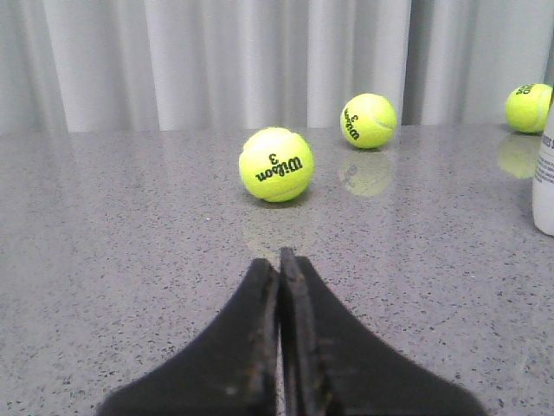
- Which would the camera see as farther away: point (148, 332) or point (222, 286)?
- Point (222, 286).
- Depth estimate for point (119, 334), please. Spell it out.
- Twenty-four centimetres.
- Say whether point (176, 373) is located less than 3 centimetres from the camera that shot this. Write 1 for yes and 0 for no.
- 0
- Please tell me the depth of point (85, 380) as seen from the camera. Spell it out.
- Twenty-one centimetres.
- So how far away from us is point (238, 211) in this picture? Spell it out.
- Thirty-eight centimetres.
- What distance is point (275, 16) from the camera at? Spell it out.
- Sixty-one centimetres.
